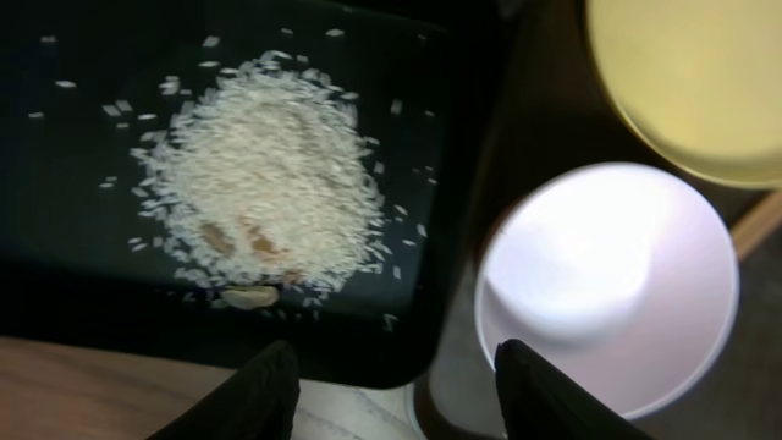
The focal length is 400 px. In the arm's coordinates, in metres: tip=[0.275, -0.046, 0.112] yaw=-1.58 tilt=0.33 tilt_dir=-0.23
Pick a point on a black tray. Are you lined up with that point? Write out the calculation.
Black tray: pixel (93, 295)
Spot straight below the gripper: (374, 254)
Error right in the picture ≈ -0.149 m
Error up in the picture ≈ -0.021 m
Picture right, in the arm's axes = (cos(yaw), sin(yaw)) = (cos(-1.58), sin(-1.58)) = (-0.009, -1.000)
Picture up, in the arm's axes = (-sin(yaw), cos(yaw)) = (1.000, -0.009)
Move = error right × picture right + error up × picture up = -0.149 × (-0.009, -1.000) + (-0.021) × (1.000, -0.009) = (-0.020, 0.149) m
Goal = tip + move = (0.275, -0.046) + (-0.020, 0.149) = (0.255, 0.103) m
Distance to move = √((-0.020)² + 0.149²) = 0.150 m
Lined up (within 0.02 m)? 0.150 ≥ 0.02, so no
